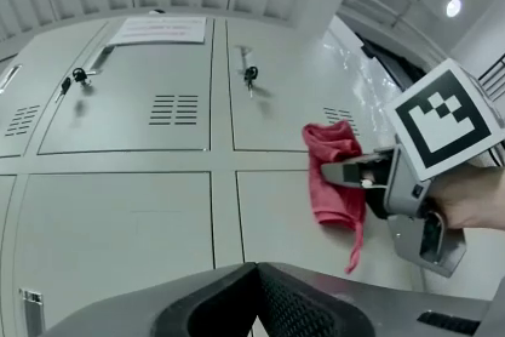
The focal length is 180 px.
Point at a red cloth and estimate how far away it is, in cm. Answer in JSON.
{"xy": [337, 205], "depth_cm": 20.6}
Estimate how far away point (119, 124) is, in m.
0.220
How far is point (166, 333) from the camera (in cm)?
4.2
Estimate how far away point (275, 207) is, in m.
0.219
